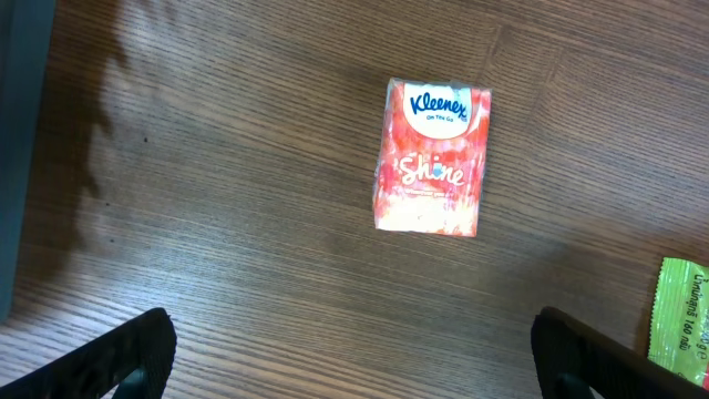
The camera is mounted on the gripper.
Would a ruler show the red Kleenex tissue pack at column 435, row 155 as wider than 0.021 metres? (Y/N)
Y
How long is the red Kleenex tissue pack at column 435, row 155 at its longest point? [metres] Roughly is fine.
0.07 metres
